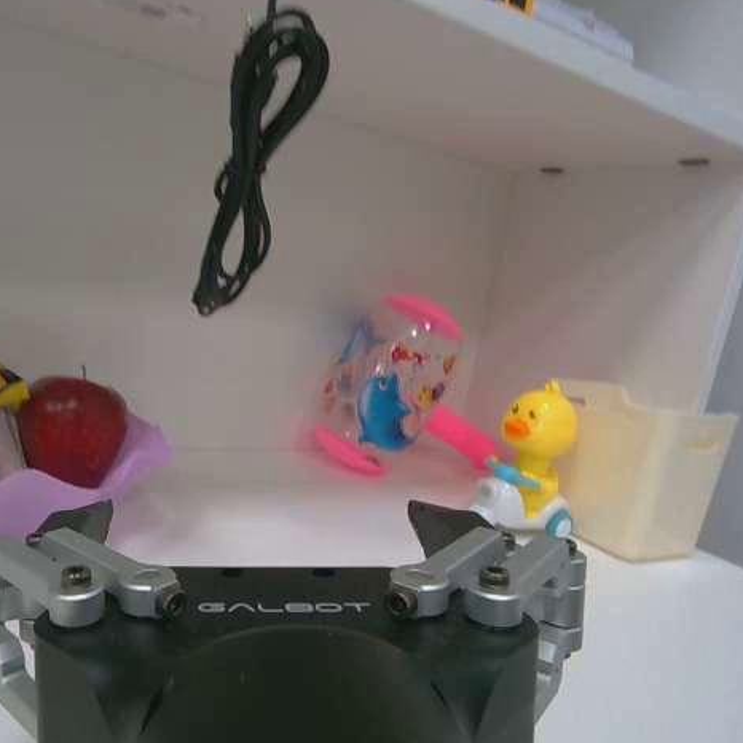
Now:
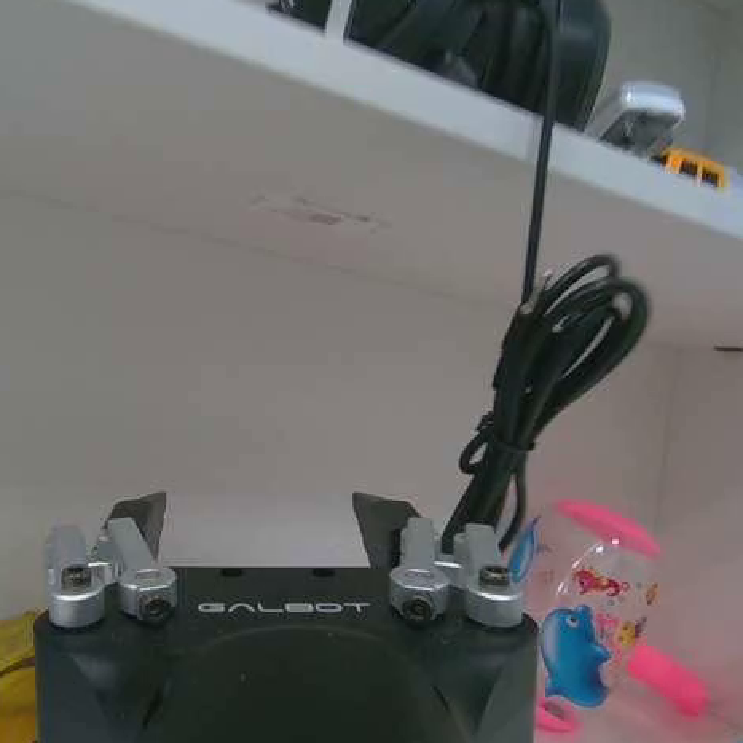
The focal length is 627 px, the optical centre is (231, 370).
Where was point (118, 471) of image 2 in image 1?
out of view
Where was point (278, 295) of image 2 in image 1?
[139, 99]
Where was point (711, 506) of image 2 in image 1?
[525, 308]
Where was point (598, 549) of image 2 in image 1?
[413, 333]
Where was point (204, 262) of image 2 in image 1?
[68, 63]
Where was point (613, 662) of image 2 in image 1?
[413, 417]
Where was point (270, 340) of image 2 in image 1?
[133, 141]
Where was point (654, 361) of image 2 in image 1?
[496, 183]
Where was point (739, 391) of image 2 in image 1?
[556, 208]
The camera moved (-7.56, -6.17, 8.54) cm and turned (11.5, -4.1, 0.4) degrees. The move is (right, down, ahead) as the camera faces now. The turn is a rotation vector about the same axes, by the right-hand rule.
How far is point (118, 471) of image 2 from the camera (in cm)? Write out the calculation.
Match in image 1: out of view, so can't triangulate
Estimated depth: about 44.6 cm
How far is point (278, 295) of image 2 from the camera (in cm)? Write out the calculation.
Match in image 1: (139, 99)
Lens distortion: small
With the camera's turn undone = (139, 99) rotated by (-11.5, 4.1, -0.4) degrees = (187, 240)
Parallax in x = 187 - 278 = -91 px
Pixels from centre = 187 - 231 = -44 px
Depth = (focal length * move right - pixels from centre * move ahead) / parallax = (627 * (-7.56) - (-44) * 8.54) / (-91) = (-4740.12 - (-375.76)) / (-91) = -4364.36 / (-91) = 48.0 cm
